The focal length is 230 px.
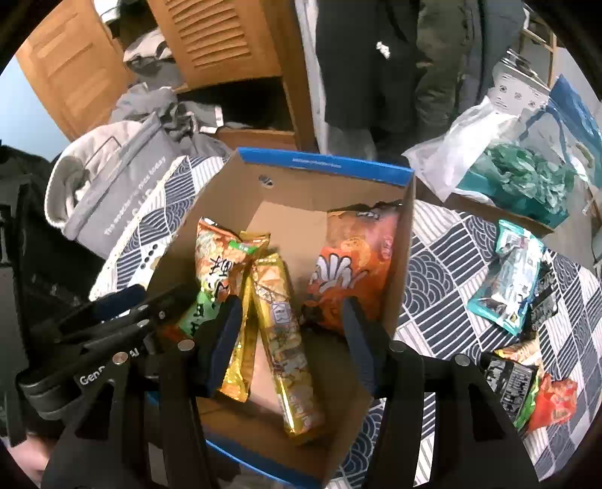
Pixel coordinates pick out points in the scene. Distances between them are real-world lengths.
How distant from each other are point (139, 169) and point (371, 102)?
52.7 centimetres

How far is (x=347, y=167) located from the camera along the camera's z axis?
0.789ft

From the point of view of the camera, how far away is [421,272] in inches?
10.20

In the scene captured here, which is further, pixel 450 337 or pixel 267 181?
pixel 267 181

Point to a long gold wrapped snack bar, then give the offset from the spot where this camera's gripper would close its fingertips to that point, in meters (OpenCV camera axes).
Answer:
(285, 357), offset (-0.007, 0.077, 0.083)

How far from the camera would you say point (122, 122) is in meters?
0.402

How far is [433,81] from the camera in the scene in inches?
11.09

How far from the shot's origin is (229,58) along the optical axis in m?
0.493

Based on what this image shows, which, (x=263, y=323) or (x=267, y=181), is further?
(x=267, y=181)

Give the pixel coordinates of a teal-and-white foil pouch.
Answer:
(515, 278)

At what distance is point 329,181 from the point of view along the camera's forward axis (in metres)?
0.271

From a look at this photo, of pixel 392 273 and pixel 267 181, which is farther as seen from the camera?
pixel 267 181

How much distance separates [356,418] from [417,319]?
14.2 centimetres

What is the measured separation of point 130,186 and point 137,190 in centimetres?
2.2

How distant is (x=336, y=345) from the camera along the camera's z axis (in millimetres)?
243

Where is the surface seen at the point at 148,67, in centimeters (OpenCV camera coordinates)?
(-59.2, -72.9, 61.3)

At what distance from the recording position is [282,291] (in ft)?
0.834

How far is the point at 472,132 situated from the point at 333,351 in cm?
45.7

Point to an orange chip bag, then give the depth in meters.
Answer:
(353, 271), 0.212 meters

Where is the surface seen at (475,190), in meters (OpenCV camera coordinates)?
(0.354, -0.102, 0.335)
